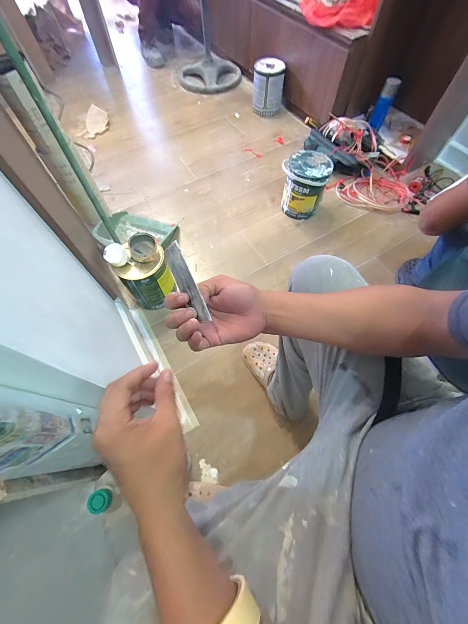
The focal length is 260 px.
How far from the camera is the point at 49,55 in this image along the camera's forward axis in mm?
1764

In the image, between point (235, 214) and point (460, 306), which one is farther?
point (235, 214)

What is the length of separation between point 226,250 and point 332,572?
989mm

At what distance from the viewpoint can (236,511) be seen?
343 mm

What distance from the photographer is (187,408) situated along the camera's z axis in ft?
2.679

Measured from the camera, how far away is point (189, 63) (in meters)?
1.671

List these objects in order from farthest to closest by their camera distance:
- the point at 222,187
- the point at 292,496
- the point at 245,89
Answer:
the point at 245,89 → the point at 222,187 → the point at 292,496

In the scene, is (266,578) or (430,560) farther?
(266,578)

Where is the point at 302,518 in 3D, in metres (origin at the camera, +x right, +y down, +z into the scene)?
(0.086, 0.261, 0.329)

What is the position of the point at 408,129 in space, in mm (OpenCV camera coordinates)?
(897, -936, 1335)

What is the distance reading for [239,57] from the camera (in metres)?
1.695

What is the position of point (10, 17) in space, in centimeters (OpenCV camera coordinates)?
(-125.6, -165.3, 145.9)

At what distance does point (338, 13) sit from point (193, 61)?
968 mm

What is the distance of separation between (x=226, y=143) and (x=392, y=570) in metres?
1.661

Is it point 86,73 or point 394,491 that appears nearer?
point 394,491

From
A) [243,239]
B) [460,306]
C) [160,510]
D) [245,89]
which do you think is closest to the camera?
[160,510]

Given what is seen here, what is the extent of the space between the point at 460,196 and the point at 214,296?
0.602 m

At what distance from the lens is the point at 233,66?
5.510 feet

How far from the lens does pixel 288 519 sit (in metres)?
0.329

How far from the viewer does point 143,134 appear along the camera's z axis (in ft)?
4.745

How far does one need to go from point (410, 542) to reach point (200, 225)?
112.3cm

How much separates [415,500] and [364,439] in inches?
4.28

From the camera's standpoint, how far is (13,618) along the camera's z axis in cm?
58.4
